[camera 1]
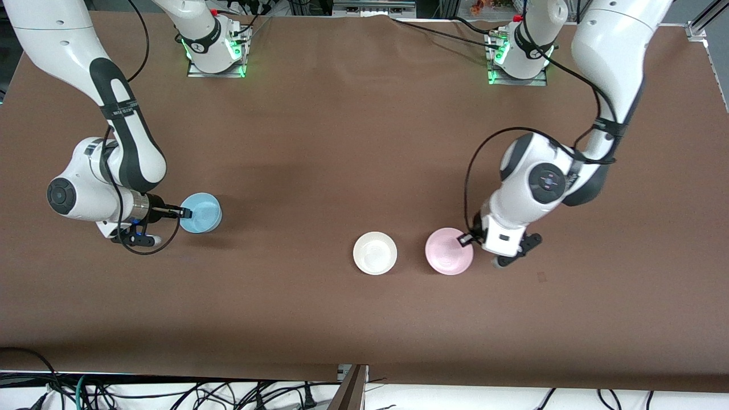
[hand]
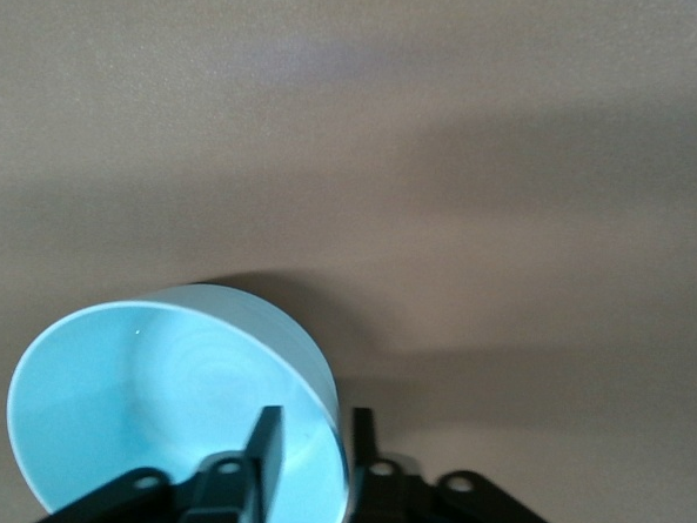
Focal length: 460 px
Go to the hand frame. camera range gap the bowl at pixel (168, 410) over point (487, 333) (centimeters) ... 2.9
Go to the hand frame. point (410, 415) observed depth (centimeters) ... 18.3
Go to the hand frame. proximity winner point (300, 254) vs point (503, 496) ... point (503, 496)
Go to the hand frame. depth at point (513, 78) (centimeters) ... 14.0
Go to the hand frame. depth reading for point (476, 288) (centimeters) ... 16.3
